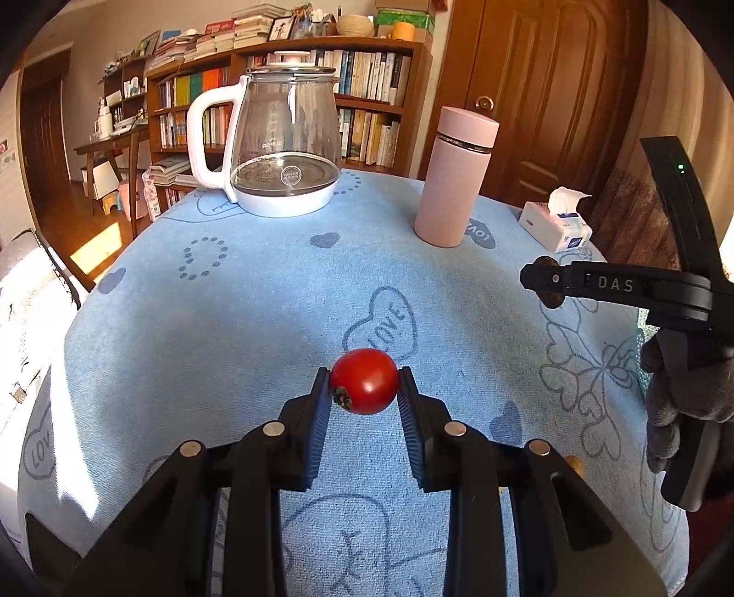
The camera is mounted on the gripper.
Between the blue patterned tablecloth at (230, 322) and the small red fruit at (364, 381), which is nearer the lens?
Answer:
Going with the small red fruit.
Tell me the distance from the viewpoint to the point at (506, 374).
Answer:
It's roughly 211mm from the lens.
In this image, which is closer: the point at (502, 186) or the point at (136, 360)?
Answer:
The point at (136, 360) is closer to the camera.
Nearer to camera: the point at (530, 178), or the point at (286, 253)?
Answer:
Pretty sure it's the point at (286, 253).
